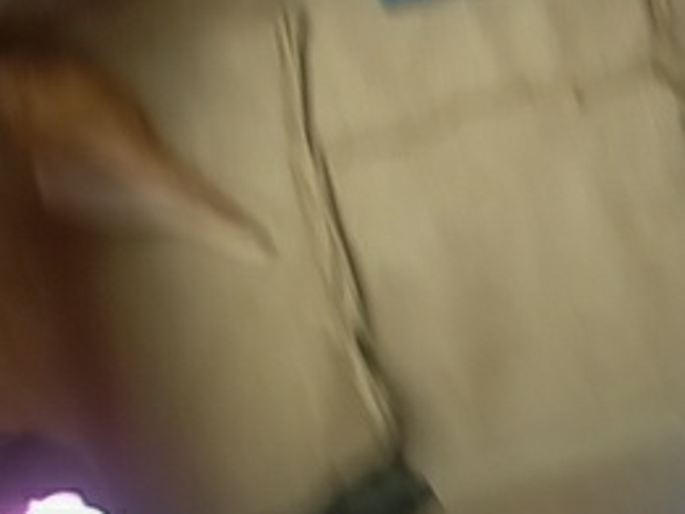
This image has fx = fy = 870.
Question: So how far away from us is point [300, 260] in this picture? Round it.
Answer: The depth is 24 centimetres.

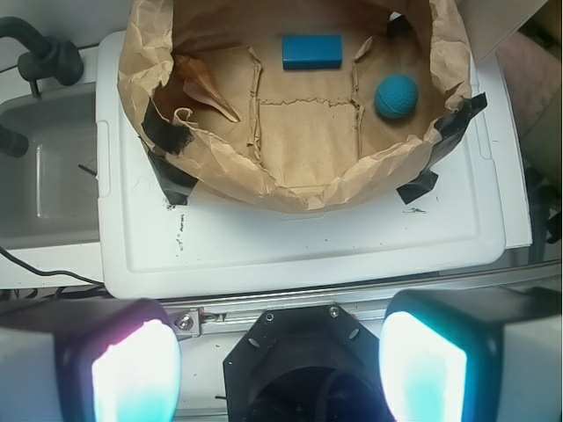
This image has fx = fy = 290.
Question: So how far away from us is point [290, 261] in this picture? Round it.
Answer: The depth is 29 centimetres.

